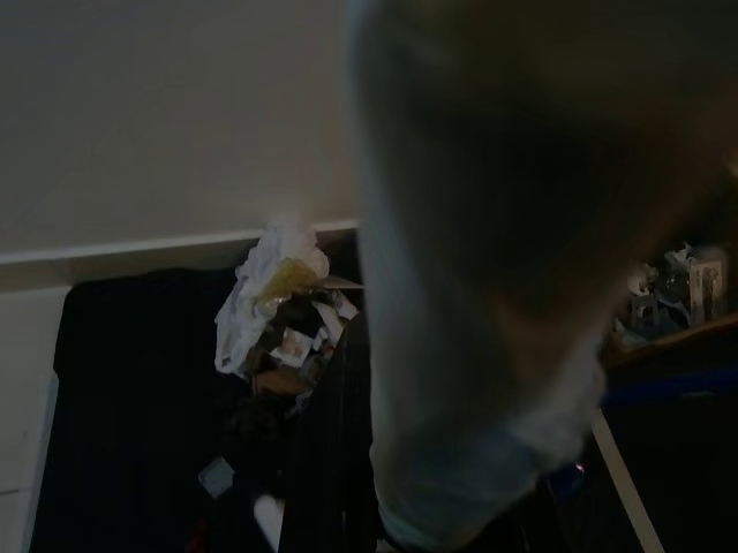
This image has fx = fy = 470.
distance from camera to point (x=345, y=278) (millimeters): 815
distance camera to point (x=505, y=470) (millimeters): 61
point (x=706, y=258) → point (x=303, y=271) length (millimeters): 737
